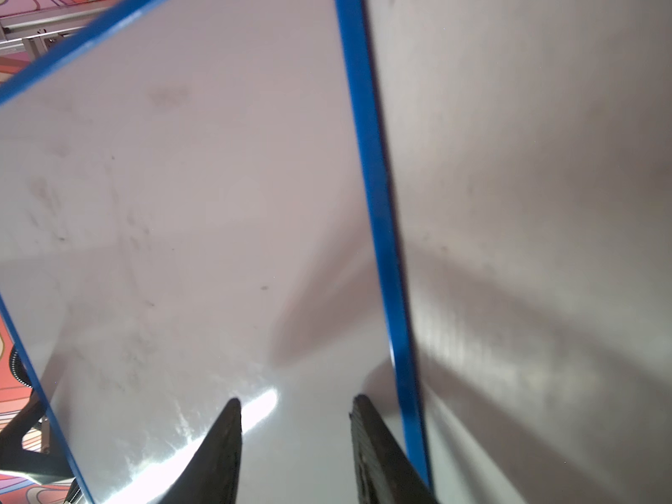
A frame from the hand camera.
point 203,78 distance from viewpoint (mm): 81
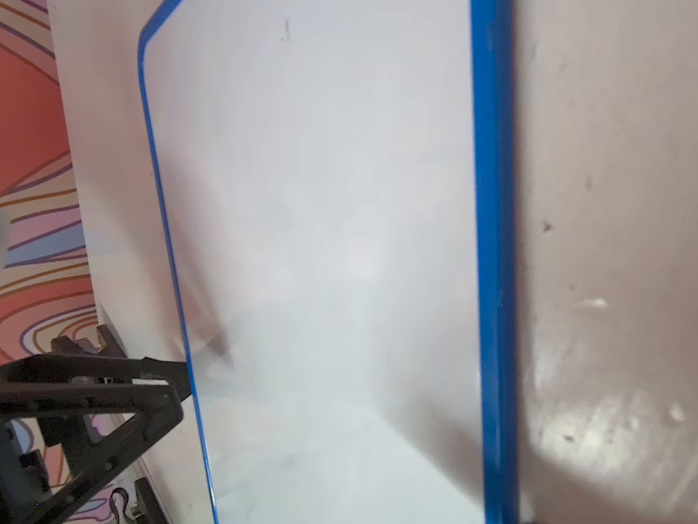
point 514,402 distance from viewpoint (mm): 92
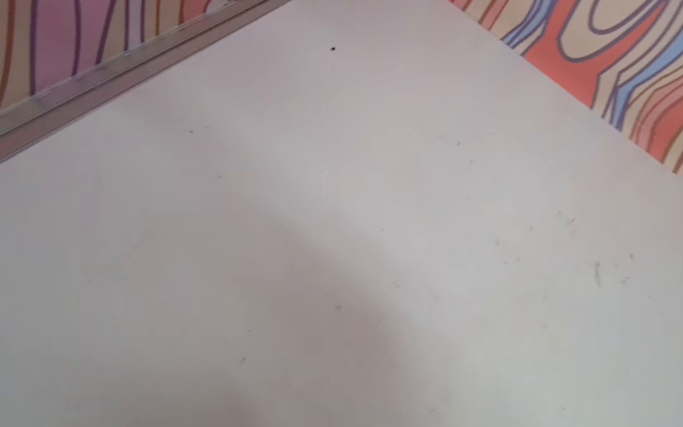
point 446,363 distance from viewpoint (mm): 222
